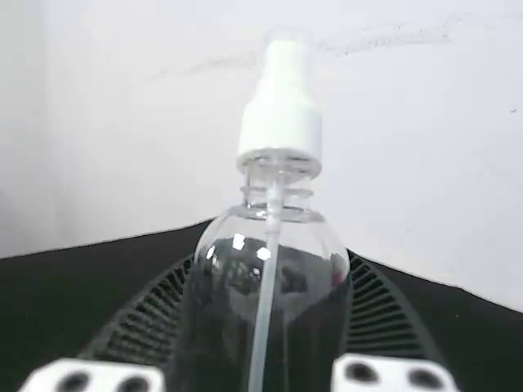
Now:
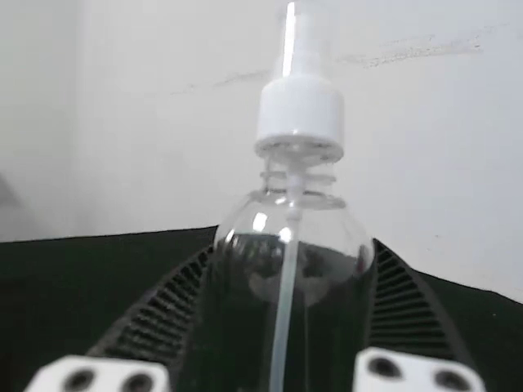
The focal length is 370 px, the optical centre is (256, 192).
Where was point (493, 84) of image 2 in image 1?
[462, 74]
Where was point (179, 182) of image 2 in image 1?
[161, 170]
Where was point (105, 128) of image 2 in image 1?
[84, 116]
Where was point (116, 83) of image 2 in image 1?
[90, 69]
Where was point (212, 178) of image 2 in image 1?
[194, 166]
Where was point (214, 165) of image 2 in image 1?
[194, 153]
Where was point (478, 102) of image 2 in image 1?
[447, 93]
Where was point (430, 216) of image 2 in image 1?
[402, 205]
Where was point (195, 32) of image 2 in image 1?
[166, 15]
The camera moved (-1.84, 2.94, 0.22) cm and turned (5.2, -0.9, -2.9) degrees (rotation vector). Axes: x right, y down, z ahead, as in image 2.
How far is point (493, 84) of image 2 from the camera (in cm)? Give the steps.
Match in image 1: (462, 74)
Lens distortion: small
With the camera's turn undone = (462, 74) rotated by (-5.2, 0.9, 2.9) degrees = (470, 120)
Disparity in y = 120 - 84 = 36 px
Pixels from centre = 120 - 192 = -72 px
Depth = (focal length × move down - pixels from centre × move ahead) / disparity = (370 × 2.94 - (-72) × 0.22) / 36 = (1087.8 - (-15.84)) / 36 = 1103.64 / 36 = 30.7 cm
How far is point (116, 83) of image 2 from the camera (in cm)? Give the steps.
Match in image 1: (90, 69)
Lens distortion: small
With the camera's turn undone = (90, 69) rotated by (-5.2, 0.9, 2.9) degrees = (107, 98)
Disparity in y = 98 - 83 = 15 px
Pixels from centre = 98 - 192 = -94 px
Depth = (focal length × move down - pixels from centre × move ahead) / disparity = (370 × 2.94 - (-94) × 0.22) / 15 = (1087.8 - (-20.68)) / 15 = 1108.48 / 15 = 73.9 cm
